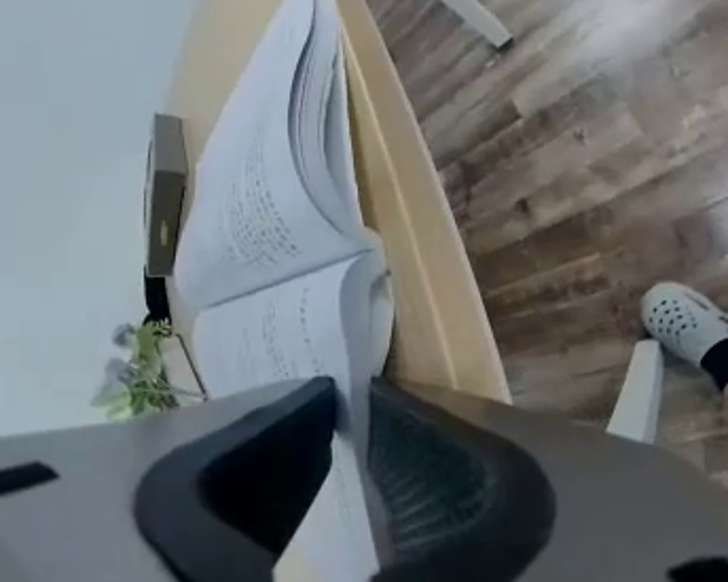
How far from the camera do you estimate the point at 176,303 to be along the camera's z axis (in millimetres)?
545

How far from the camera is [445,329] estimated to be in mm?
116

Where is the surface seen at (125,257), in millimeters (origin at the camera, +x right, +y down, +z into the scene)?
(-739, -78, 856)

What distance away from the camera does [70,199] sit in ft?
2.512

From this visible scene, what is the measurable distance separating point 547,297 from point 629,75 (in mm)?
578

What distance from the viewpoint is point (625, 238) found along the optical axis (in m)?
0.602

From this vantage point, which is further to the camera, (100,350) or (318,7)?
(100,350)

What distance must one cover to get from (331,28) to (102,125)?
49.73 inches

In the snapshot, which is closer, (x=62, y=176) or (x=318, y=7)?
(x=318, y=7)

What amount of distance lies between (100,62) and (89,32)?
213 millimetres

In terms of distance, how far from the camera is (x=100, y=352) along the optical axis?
0.764 m

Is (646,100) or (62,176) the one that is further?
(62,176)

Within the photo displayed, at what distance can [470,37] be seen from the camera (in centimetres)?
76.3

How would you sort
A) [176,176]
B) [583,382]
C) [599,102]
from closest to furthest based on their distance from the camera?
[176,176], [599,102], [583,382]

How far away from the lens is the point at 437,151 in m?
0.947

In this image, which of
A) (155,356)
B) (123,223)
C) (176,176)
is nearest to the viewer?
(176,176)

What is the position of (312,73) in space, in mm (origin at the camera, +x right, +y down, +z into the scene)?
(-23, -97, 121)

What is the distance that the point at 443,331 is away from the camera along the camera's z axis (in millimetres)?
116

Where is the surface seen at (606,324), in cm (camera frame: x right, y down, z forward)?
(57.0, 10.1, 66.8)

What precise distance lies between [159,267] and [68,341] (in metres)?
0.525

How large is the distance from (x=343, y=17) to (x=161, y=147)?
42.6 cm

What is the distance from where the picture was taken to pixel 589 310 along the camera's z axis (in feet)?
2.277

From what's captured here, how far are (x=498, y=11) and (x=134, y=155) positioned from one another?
1.302 m
